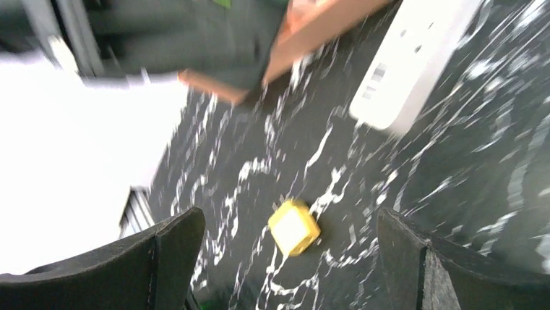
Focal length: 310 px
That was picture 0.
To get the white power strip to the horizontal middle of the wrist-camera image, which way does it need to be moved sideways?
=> Left.
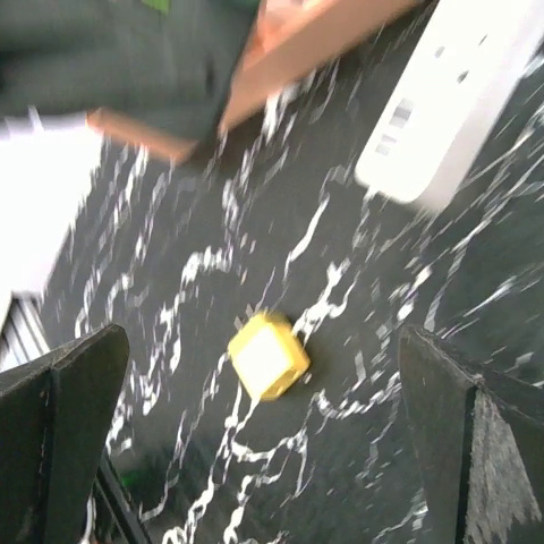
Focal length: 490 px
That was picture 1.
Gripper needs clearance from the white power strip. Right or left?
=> Left.
